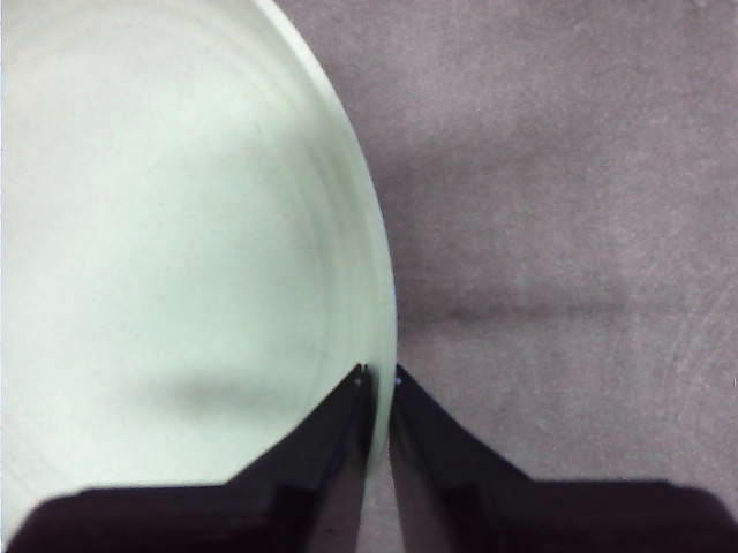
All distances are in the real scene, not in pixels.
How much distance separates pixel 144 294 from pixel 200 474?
0.059 m

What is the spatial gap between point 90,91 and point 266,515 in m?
0.147

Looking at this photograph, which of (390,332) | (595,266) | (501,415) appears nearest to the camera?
(390,332)

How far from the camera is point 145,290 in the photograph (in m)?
0.164

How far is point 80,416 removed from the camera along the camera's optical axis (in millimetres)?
171

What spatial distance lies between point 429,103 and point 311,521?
289mm

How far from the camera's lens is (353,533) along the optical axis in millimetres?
101

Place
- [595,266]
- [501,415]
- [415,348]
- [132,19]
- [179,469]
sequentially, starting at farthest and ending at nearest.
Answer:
[415,348] > [501,415] > [595,266] > [179,469] > [132,19]

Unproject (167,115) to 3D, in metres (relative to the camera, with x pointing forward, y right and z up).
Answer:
(0.153, -0.061, 0.047)

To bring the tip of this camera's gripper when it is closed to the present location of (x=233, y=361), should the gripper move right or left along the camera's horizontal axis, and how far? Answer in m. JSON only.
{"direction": "left", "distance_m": 0.044}

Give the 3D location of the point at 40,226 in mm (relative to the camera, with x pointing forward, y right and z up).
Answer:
(166, -106, 16)

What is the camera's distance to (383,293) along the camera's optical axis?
0.125 m

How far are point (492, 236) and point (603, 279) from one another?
0.064 meters

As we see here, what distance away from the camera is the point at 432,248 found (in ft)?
1.060

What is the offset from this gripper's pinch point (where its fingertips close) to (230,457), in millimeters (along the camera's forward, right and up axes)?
(29, -45, -29)

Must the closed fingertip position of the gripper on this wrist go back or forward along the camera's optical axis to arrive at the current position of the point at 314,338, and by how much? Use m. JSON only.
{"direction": "forward", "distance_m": 0.022}

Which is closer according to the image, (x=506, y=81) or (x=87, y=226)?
(x=87, y=226)

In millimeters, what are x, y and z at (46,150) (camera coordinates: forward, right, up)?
(161, -101, 39)

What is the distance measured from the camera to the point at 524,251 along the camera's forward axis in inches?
11.53

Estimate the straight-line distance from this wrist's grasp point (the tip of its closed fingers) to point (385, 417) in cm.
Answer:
1.8

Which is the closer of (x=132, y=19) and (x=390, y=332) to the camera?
(x=390, y=332)

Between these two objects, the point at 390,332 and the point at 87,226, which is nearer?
the point at 390,332

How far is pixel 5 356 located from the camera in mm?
173

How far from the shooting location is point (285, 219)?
15.3 cm

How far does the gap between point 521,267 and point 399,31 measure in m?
0.165

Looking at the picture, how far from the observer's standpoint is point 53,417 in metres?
0.172

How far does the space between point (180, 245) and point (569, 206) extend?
7.96 inches
